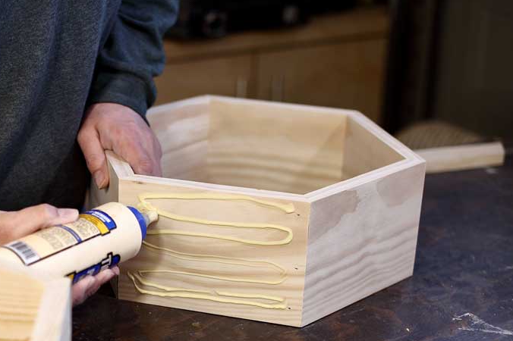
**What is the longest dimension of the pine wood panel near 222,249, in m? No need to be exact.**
0.2 m.

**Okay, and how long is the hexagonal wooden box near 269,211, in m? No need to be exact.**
0.4 m.

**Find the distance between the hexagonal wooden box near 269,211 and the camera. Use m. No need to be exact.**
1.3 m.

